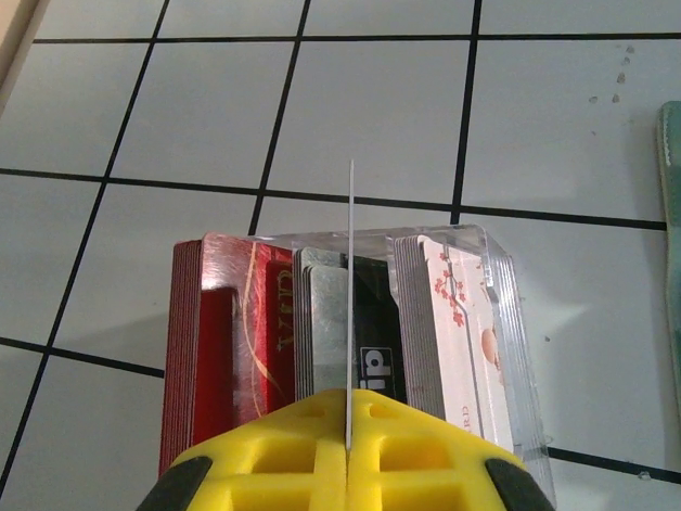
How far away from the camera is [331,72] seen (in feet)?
0.793

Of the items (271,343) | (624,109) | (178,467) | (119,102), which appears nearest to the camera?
(178,467)

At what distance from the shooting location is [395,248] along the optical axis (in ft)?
0.497

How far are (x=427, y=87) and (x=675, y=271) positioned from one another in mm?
142

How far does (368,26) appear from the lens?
24.6 cm

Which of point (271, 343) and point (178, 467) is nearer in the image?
point (178, 467)

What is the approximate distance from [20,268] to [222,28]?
188 mm

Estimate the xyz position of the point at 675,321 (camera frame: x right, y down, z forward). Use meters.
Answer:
(0.135, 0.027, 0.172)

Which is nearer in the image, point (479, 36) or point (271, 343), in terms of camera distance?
point (271, 343)

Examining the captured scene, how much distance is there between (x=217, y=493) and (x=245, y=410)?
78 millimetres

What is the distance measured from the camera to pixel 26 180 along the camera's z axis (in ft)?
0.860

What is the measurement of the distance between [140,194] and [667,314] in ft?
0.864

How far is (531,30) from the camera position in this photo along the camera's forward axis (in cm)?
22.5

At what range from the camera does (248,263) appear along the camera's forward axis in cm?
14.6

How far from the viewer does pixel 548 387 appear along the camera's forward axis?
0.575 feet

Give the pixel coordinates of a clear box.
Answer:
(501, 322)

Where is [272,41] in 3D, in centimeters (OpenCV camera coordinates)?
(-4.1, -12.8, 25.7)

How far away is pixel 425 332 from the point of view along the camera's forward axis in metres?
0.140
